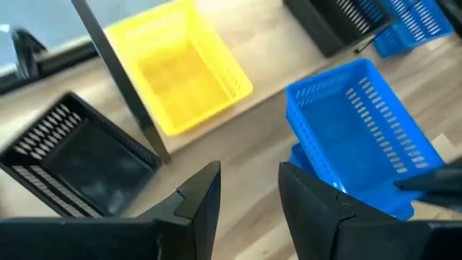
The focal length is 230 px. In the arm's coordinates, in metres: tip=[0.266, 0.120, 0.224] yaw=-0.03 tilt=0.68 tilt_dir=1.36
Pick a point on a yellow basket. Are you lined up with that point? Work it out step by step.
Yellow basket: at (190, 79)
Going straight down, the gripper lands at: (217, 198)
Offset right in the picture: about -0.045 m
Offset up in the picture: about 0.160 m
Picture right, in the arm's axes = (cos(yaw), sin(yaw)) = (cos(-0.03), sin(-0.03)) = (1.000, -0.030)
Picture up, in the arm's axes = (-sin(yaw), cos(yaw)) = (0.030, 1.000)
Move = offset right * picture right + offset up * picture up = -0.045 * (1.000, -0.030) + 0.160 * (0.030, 1.000) = (-0.040, 0.161) m
New position = tip + move = (0.266, 0.120) + (-0.040, 0.161) = (0.226, 0.281) m
Distance to move = sqrt((-0.040)^2 + 0.161^2) = 0.166 m
Lined up (within 0.02 m)? 0.166 >= 0.02, so no
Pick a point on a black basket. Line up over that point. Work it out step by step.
Black basket: at (77, 162)
Going straight down, the gripper lands at: (217, 198)
Offset right in the picture: about -0.198 m
Offset up in the picture: about 0.047 m
Picture right, in the arm's axes = (cos(yaw), sin(yaw)) = (cos(-0.03), sin(-0.03)) = (1.000, -0.030)
Picture up, in the arm's axes = (-sin(yaw), cos(yaw)) = (0.030, 1.000)
Move = offset right * picture right + offset up * picture up = -0.198 * (1.000, -0.030) + 0.047 * (0.030, 1.000) = (-0.197, 0.053) m
New position = tip + move = (0.266, 0.120) + (-0.197, 0.053) = (0.069, 0.173) m
Distance to move = sqrt((-0.197)^2 + 0.053^2) = 0.204 m
Already lined up (within 0.02 m)? 0.204 >= 0.02, so no
